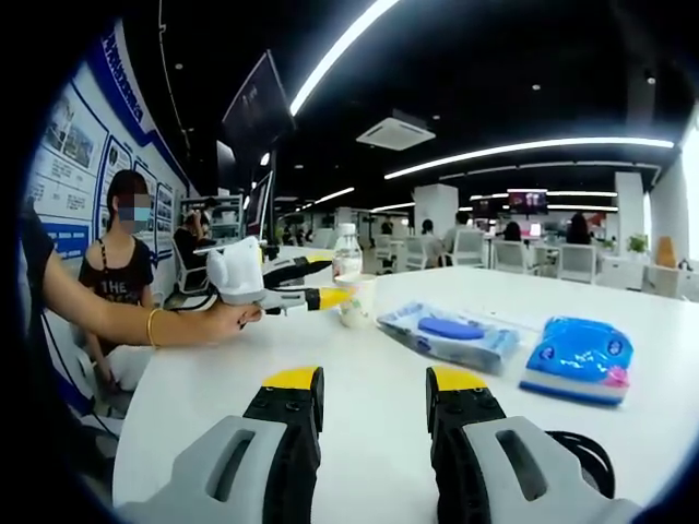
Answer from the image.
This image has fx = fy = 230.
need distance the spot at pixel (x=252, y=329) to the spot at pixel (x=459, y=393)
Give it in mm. 397 millimetres.
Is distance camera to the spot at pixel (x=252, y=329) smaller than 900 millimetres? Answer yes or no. Yes.
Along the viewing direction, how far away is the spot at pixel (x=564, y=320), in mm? 194 millimetres.
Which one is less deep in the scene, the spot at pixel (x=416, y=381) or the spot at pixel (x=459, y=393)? The spot at pixel (x=459, y=393).
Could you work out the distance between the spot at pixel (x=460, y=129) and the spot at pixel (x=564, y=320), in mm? 3878 millimetres.
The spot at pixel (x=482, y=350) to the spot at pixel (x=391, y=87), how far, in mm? 3043 millimetres.
